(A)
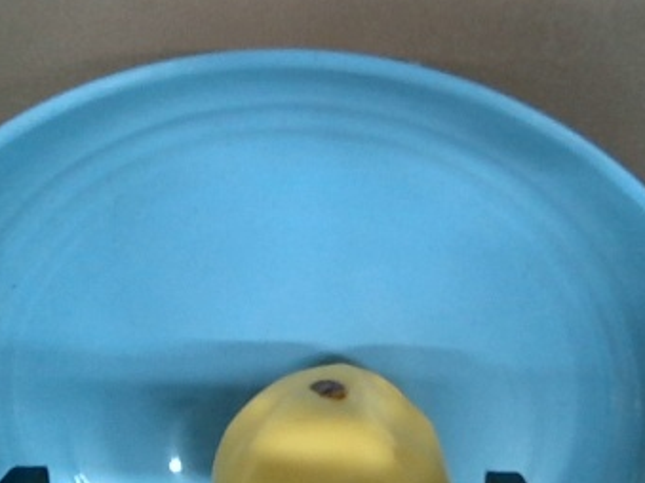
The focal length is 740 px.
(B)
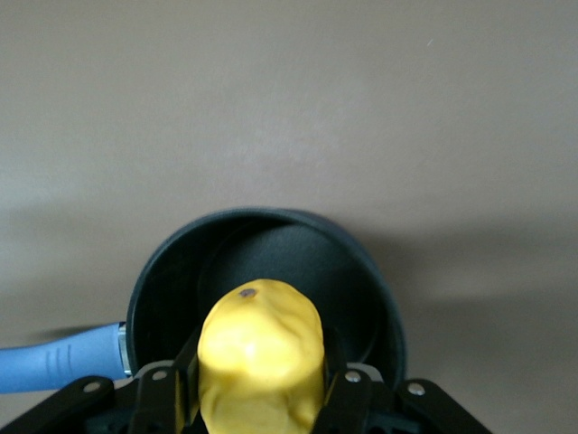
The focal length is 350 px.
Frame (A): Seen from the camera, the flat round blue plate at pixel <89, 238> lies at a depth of 6 inches.
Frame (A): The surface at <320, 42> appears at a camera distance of 6 inches.
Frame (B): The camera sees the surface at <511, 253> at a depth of 10 inches.
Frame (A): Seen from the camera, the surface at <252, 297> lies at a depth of 6 inches.
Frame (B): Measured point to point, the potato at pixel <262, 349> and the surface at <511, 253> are 9 inches apart.
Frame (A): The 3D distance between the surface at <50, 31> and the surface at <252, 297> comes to 3 inches.
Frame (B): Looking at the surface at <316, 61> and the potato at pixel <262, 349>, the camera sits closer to the potato at pixel <262, 349>.
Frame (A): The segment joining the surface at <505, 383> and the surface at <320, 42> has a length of 3 inches.
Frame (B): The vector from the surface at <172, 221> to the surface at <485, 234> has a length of 10 inches.
